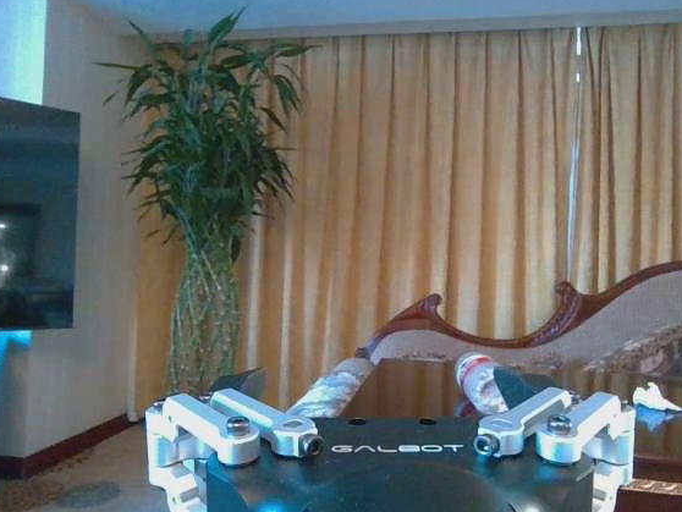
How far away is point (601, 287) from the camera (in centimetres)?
248.4

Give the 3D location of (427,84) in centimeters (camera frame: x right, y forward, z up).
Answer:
(48.7, 270.0, 96.4)

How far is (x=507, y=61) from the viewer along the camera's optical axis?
103.27 inches

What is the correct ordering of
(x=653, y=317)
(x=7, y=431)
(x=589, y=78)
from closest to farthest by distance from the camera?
(x=653, y=317) < (x=7, y=431) < (x=589, y=78)

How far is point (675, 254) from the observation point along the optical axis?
7.966 feet

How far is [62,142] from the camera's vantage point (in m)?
2.103

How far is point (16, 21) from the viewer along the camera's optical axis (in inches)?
90.33

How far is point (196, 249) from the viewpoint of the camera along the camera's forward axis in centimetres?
209.9

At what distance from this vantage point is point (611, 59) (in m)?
2.536

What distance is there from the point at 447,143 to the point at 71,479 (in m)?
2.499

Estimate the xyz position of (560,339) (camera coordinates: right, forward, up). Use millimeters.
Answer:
(939, 2007, -356)

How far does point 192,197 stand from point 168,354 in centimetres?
122.2

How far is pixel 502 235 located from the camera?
2.584 m

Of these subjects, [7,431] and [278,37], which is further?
[278,37]

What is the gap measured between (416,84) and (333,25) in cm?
55.5

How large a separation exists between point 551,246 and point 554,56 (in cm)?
103.2

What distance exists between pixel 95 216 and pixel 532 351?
2287 mm

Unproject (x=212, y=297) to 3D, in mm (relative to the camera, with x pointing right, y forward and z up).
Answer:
(-580, 2186, -188)

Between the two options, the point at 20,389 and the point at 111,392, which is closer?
the point at 20,389

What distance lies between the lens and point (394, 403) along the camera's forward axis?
67.1cm

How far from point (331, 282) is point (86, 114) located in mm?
1554

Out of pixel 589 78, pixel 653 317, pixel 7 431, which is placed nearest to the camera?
pixel 653 317

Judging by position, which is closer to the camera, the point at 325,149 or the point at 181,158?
the point at 181,158
